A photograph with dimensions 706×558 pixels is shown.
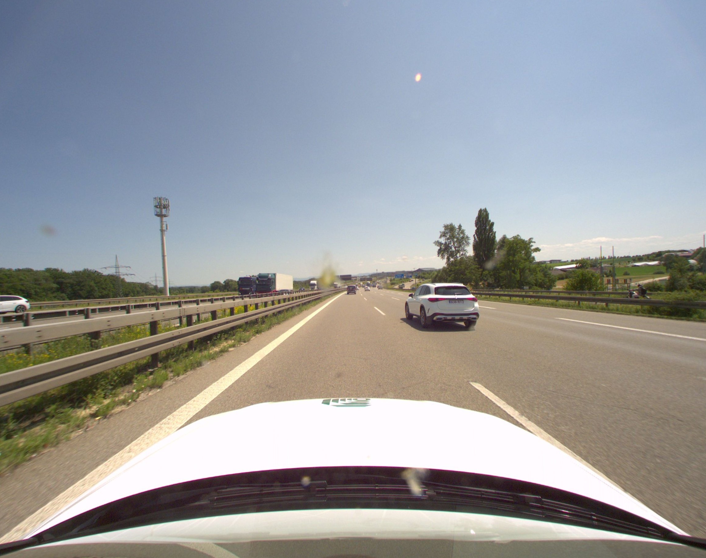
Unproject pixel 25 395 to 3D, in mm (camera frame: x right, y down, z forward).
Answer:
(-3389, 1188, 2918)

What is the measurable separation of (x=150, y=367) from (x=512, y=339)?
884cm

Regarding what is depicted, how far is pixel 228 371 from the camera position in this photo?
535 centimetres

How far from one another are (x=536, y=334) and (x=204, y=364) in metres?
9.12

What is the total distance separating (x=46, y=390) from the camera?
3102 millimetres

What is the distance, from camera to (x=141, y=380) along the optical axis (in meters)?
4.53

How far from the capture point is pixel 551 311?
55.7 ft

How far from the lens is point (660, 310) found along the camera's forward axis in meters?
14.4

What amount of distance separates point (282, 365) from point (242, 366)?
0.89 meters

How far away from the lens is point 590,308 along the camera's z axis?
17622 mm

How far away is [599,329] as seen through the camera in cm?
1010

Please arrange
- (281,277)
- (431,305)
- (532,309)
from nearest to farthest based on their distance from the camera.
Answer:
1. (431,305)
2. (532,309)
3. (281,277)

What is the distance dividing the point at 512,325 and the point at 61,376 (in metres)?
12.0

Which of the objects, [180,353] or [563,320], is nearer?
[180,353]

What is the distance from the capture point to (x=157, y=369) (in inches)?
210

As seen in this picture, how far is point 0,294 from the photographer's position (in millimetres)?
38320

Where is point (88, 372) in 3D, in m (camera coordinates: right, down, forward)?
(-3.41, 1.19, 3.68)

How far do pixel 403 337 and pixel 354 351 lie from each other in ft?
7.38

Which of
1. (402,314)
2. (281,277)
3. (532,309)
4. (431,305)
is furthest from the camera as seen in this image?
(281,277)

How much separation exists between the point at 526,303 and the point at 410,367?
21.8 m

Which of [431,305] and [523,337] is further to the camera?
[431,305]

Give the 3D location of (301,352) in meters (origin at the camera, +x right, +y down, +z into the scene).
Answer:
(-1.22, 1.70, 6.93)

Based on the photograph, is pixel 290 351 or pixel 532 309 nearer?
pixel 290 351
